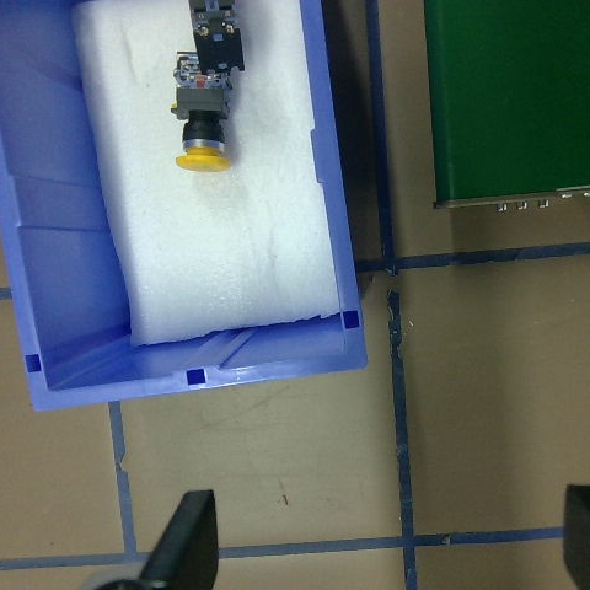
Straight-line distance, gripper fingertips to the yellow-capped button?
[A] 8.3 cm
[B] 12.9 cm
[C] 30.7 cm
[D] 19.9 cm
[C]
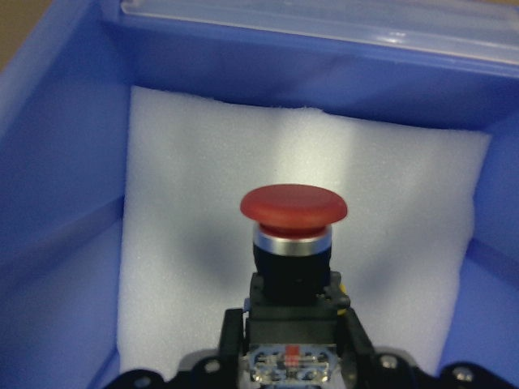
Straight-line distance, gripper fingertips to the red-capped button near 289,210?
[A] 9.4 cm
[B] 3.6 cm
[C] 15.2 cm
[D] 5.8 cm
[D]
